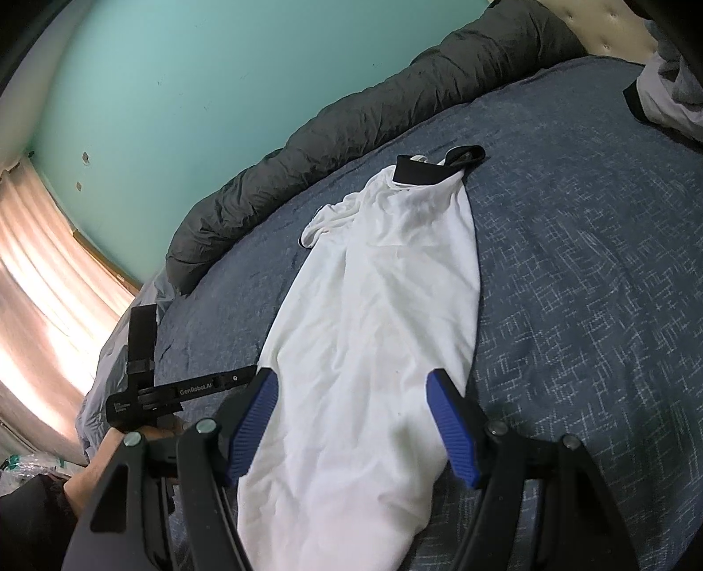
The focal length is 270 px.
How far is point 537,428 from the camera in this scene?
0.359 feet

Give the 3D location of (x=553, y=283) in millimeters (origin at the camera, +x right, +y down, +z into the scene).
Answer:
(148, -4, 159)

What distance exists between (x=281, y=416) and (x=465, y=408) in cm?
18.5

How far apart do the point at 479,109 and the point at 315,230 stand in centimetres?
49.6

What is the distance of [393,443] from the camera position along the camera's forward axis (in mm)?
145

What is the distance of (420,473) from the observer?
0.12 meters

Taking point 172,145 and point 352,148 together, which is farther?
point 172,145

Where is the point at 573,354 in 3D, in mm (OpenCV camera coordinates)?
(135, 39, 121)

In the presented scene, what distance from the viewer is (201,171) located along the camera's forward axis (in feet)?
3.69

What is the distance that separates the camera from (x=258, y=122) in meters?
0.98

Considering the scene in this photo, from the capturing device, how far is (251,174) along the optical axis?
0.89m

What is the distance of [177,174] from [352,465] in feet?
4.97

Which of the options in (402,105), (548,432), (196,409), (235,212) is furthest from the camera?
(235,212)

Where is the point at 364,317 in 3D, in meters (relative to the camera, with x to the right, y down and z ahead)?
(0.011, 0.027, 0.234)

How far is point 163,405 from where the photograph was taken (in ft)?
0.59

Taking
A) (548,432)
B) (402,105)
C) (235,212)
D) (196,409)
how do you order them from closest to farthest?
(548,432)
(196,409)
(402,105)
(235,212)

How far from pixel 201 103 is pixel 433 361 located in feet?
4.51

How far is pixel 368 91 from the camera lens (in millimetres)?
720

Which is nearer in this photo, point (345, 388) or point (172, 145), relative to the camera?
point (345, 388)

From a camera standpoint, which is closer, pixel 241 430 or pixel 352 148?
pixel 241 430

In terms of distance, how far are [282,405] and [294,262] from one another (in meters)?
0.29

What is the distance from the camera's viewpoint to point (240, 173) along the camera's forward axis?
983mm

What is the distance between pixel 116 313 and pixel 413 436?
7.251 ft
